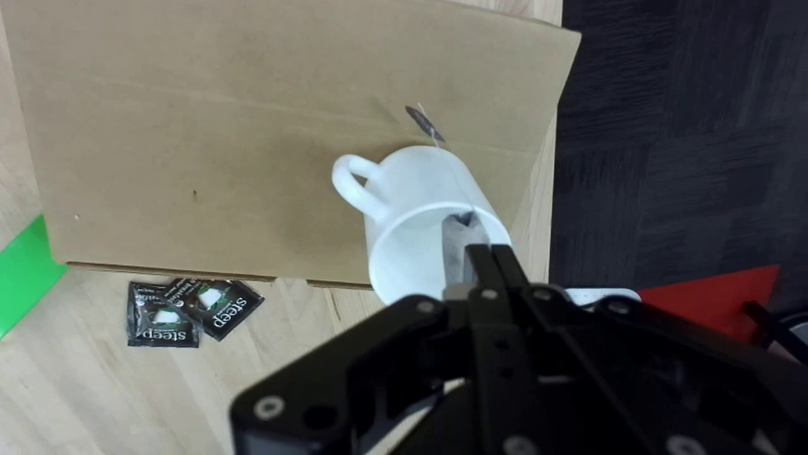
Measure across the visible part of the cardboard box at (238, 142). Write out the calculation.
Actual size ~ 31.8 cm
Opposite edges: (29, 142), (541, 142)
Size in the image = 541 - 29 = 512 px
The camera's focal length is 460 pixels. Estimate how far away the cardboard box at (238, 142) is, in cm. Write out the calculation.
Depth = focal length * actual size / size in the image = 460 * 31.8 / 512 = 28.6 cm
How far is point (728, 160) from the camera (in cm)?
154.3
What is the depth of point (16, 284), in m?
0.34
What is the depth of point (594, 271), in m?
1.71
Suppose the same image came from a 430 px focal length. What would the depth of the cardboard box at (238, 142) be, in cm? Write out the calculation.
Depth = focal length * actual size / size in the image = 430 * 31.8 / 512 = 26.7 cm
